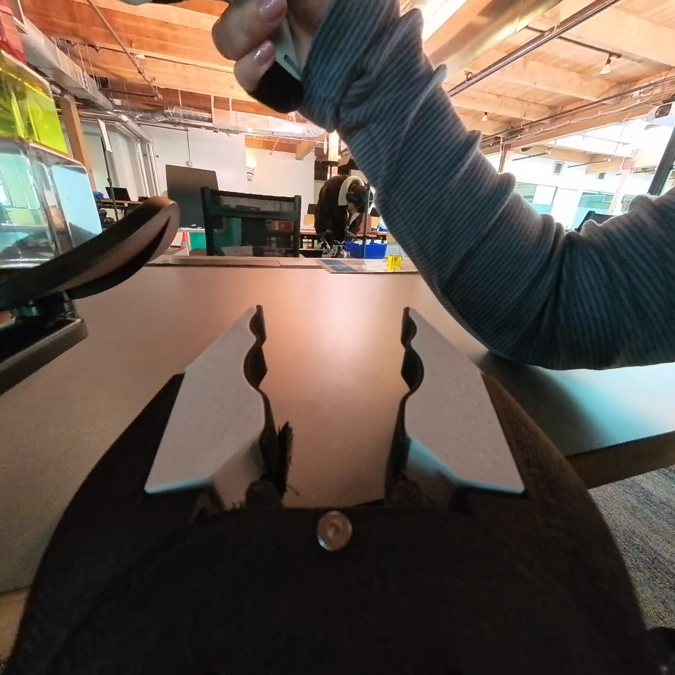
In this image, the depth of the spot at pixel (571, 313) is roughly 19cm.
From the lens, the spot at pixel (565, 487) is about 6cm away.
Straight-line distance, the spot at pixel (444, 240) to the spot at pixel (622, 103): 780cm.
